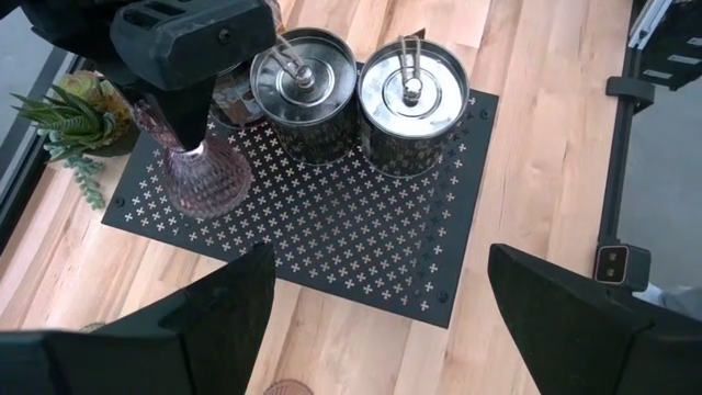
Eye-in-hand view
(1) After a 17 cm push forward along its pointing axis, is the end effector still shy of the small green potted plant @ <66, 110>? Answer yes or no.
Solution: yes
